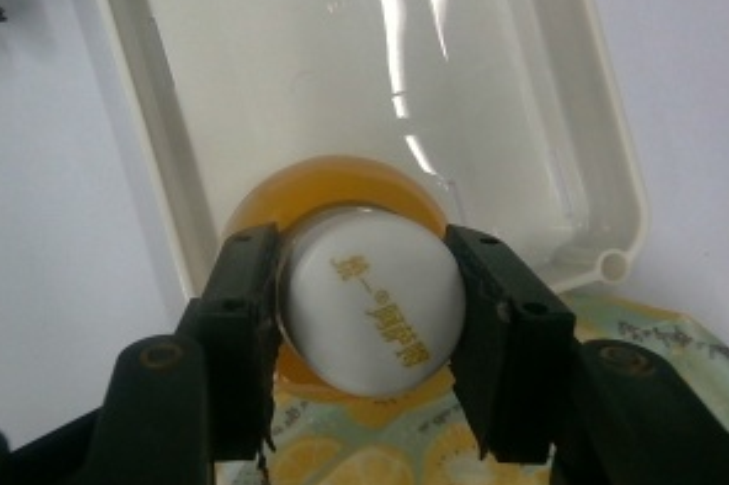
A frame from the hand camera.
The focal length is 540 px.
| est. distance the white cap at (370, 304) to the lemon-patterned cloth at (382, 476) | 12 cm. |
| the white cap span across | 3 cm. |
| front-most of the lemon-patterned cloth, the white cap | The white cap. |
